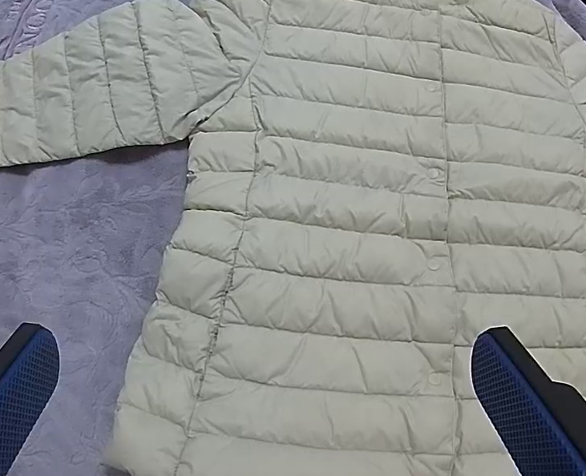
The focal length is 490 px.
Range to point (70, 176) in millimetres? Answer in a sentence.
Point (70, 176) is at a depth of 391 mm.

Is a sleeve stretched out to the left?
Yes, a sleeve extends to the left side.

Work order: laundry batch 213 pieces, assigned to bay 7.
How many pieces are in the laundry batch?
213 pieces

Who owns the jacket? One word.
Unknown

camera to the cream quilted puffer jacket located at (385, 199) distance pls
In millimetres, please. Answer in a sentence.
The estimated depth of the cream quilted puffer jacket located at (385, 199) from the camera is 373 mm.

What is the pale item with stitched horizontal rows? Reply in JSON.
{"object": "quilted puffer jacket"}

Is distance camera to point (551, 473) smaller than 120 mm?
Yes

